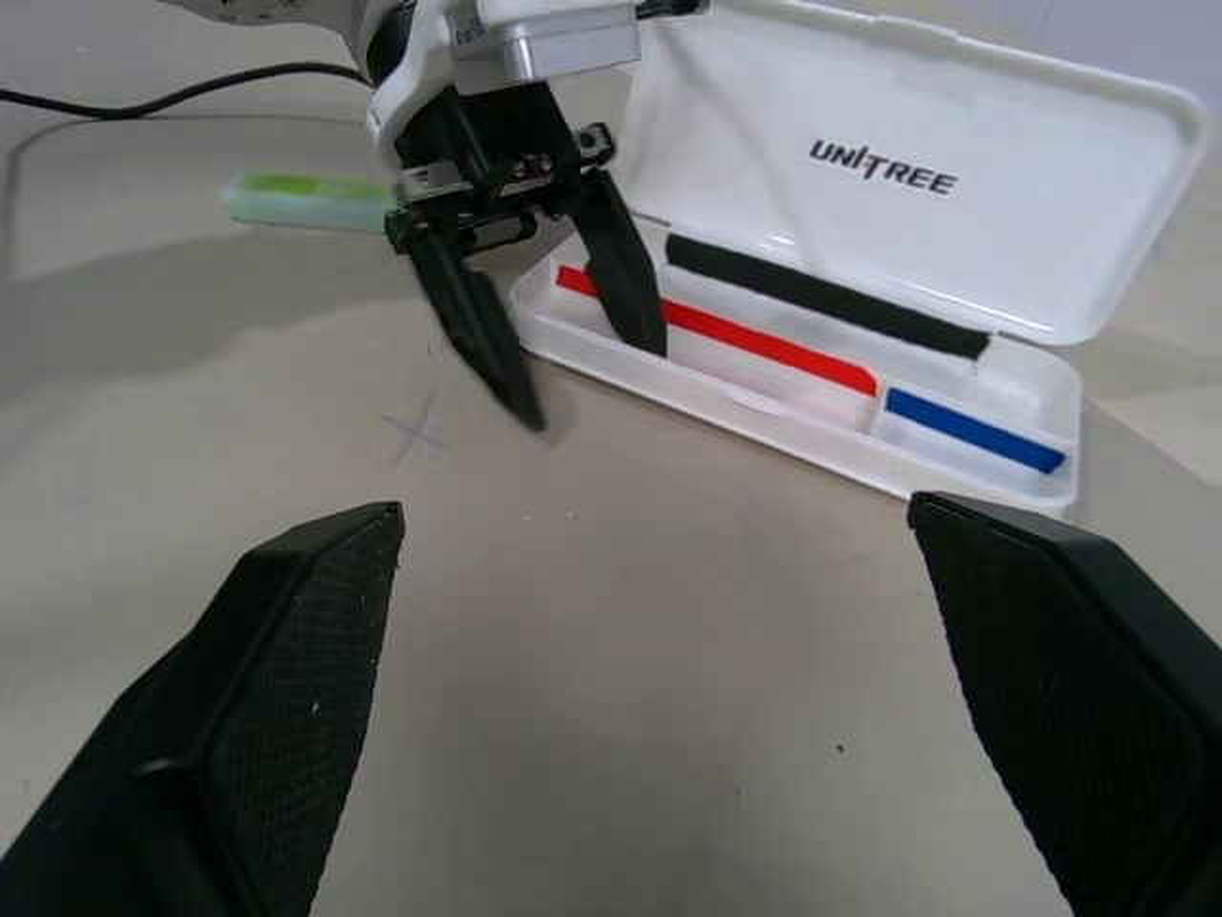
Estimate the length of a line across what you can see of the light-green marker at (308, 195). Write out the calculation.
Real span ≈ 2.3 cm
Endpoints: (307, 226), (310, 176)
Apparent span = √((310 - 307)² + (226 - 176)²) = 50 px
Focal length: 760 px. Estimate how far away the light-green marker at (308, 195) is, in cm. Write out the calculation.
Depth = focal length · real span / apparent span = 760 · 2.3 / 50 = 35.0 cm
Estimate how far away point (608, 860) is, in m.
0.162
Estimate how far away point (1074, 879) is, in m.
0.069
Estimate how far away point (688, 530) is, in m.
0.231
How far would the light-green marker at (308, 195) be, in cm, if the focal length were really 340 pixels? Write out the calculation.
Depth = focal length · real span / apparent span = 340 · 2.3 / 50 = 15.6 cm
